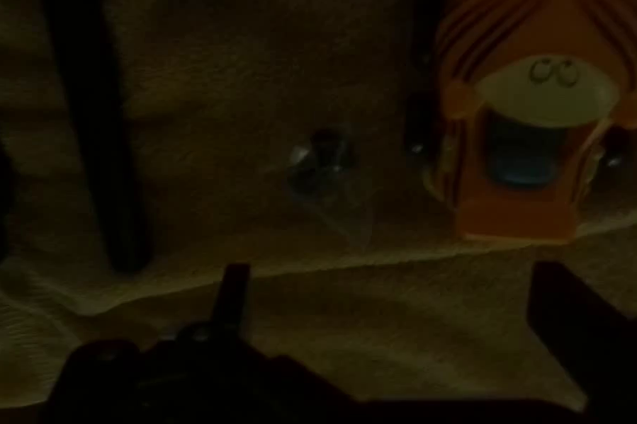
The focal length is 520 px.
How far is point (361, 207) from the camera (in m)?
0.264
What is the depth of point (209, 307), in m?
0.328
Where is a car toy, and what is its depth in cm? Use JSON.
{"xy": [537, 116], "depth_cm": 18.1}
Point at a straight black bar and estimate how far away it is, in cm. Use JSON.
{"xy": [91, 116], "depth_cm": 25.0}
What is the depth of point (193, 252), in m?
0.293
